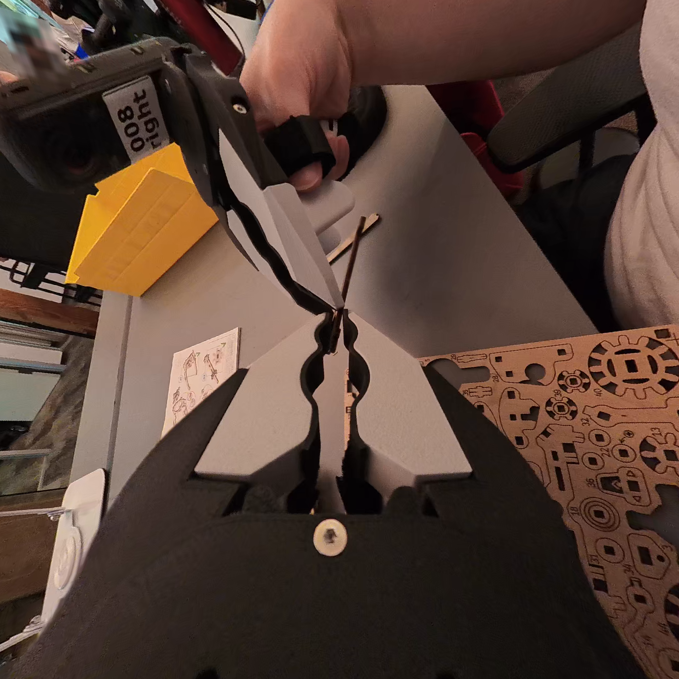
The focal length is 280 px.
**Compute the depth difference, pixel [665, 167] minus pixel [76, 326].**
-234.5cm

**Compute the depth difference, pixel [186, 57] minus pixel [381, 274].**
-9.9cm

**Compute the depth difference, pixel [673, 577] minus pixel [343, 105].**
-8.4cm

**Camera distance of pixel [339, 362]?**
23.3cm

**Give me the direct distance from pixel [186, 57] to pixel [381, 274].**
16.4cm

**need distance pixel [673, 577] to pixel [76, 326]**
341.1cm

